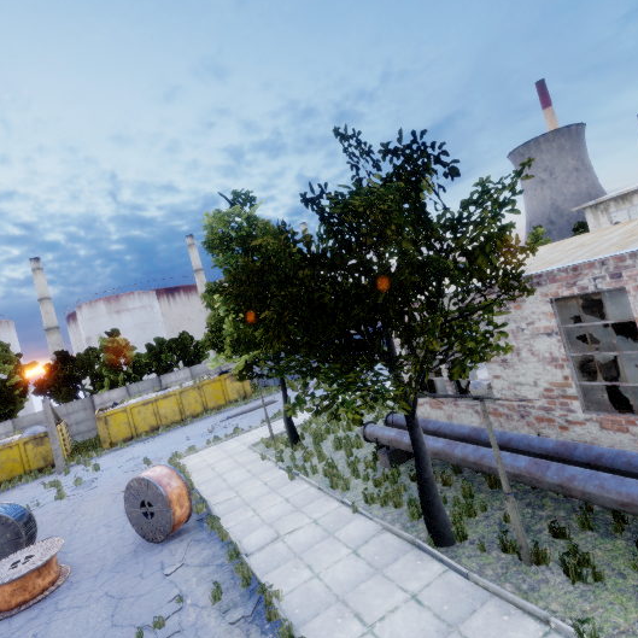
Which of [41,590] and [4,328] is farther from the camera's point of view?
[4,328]

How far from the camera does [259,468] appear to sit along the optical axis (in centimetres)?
1604

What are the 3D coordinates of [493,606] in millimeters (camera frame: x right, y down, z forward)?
(2907, 4784, 6769)

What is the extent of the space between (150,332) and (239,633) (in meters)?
63.7

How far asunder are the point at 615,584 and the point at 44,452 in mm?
31088

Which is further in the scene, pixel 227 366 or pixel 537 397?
pixel 227 366

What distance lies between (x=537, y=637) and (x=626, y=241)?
8.77m

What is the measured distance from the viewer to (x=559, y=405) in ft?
36.0

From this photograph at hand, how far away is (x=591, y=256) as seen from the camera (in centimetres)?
960

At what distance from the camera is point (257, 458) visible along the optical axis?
56.8ft

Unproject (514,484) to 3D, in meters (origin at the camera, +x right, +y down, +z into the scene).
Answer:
(4.95, 4.18, 10.18)

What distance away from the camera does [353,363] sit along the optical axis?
7.00 metres

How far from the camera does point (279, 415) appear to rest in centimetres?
2371

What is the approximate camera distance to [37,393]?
3574 centimetres

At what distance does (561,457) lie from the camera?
8.76 meters

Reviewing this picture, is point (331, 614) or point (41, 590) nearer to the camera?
point (331, 614)

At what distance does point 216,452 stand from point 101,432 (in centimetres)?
1329

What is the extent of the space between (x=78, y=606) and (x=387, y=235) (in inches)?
473

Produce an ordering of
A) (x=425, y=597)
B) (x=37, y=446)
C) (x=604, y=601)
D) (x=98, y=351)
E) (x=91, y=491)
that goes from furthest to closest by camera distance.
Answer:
1. (x=98, y=351)
2. (x=37, y=446)
3. (x=91, y=491)
4. (x=425, y=597)
5. (x=604, y=601)

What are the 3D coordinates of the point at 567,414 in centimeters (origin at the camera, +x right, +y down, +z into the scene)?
(674, 257, 1085)

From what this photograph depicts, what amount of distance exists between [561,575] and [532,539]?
3.43ft

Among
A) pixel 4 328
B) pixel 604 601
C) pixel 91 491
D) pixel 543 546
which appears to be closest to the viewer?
pixel 604 601

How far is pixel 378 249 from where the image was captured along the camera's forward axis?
9.23 m
